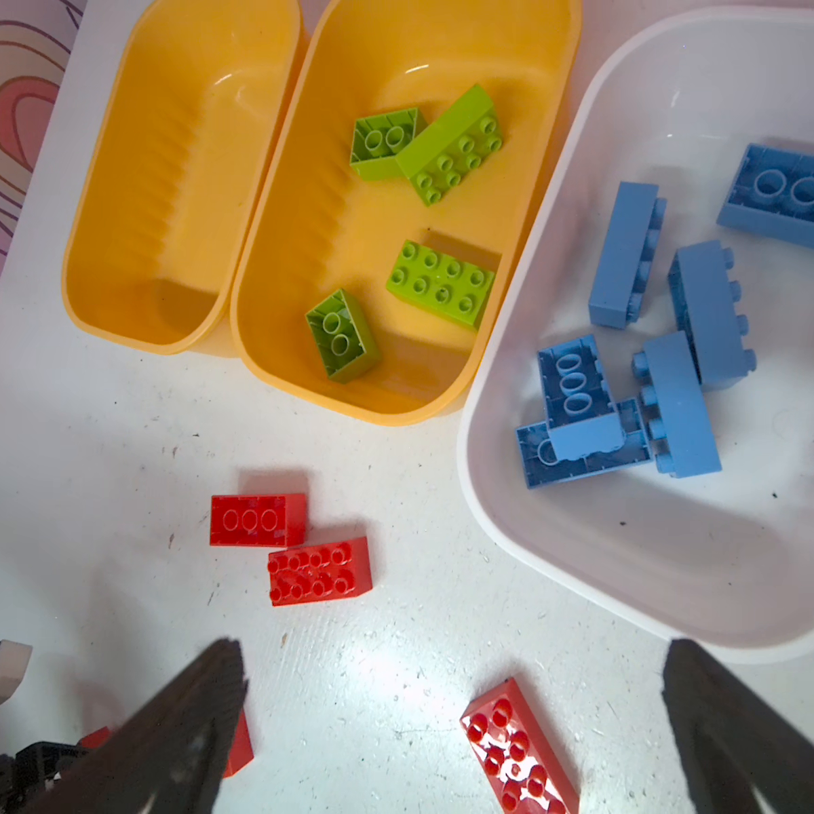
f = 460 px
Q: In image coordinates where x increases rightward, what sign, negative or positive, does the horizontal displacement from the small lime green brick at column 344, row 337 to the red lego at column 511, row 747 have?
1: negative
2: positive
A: 2
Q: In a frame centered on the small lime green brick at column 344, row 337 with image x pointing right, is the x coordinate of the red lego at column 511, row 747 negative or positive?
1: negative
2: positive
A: 2
